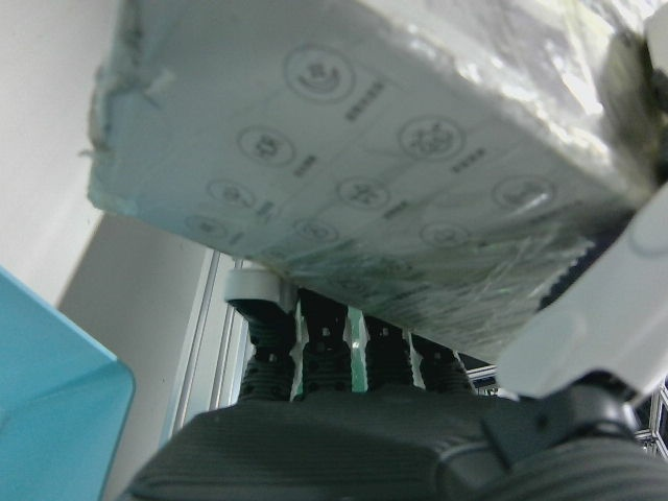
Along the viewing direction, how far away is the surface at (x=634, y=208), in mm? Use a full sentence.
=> The distance from the camera to the surface at (x=634, y=208) comes out to 81 mm.
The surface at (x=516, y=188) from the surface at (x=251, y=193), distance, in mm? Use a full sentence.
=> The surface at (x=516, y=188) and the surface at (x=251, y=193) sit about 48 mm from each other.
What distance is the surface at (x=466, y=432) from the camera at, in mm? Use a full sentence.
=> Looking through the camera, the surface at (x=466, y=432) is about 78 mm away.
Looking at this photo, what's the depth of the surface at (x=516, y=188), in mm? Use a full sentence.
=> The distance between the lens and the surface at (x=516, y=188) is 82 mm.
